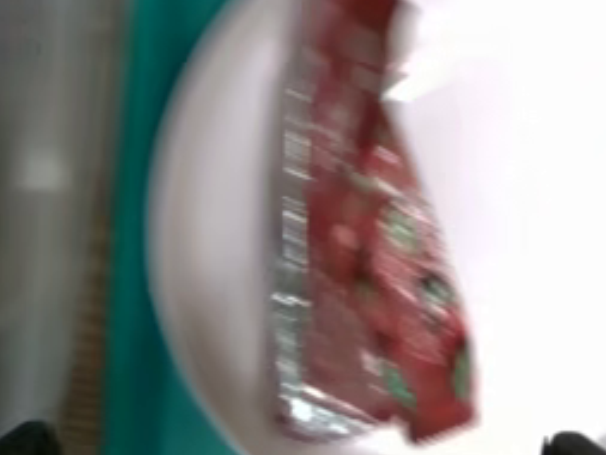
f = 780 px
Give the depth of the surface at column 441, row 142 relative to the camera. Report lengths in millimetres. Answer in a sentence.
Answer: The camera is separated from the surface at column 441, row 142 by 227 millimetres.
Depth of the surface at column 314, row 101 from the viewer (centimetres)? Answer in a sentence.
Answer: The distance from the camera to the surface at column 314, row 101 is 20.1 centimetres.
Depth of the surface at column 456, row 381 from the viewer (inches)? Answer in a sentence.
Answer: Looking through the camera, the surface at column 456, row 381 is about 8.3 inches away.
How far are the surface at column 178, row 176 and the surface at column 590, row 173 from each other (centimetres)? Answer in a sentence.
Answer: Measured point to point, the surface at column 178, row 176 and the surface at column 590, row 173 are 12.1 centimetres apart.
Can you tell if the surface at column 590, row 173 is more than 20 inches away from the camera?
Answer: Nope.
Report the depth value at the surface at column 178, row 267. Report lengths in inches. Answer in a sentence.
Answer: The surface at column 178, row 267 sits 8.4 inches from the camera.
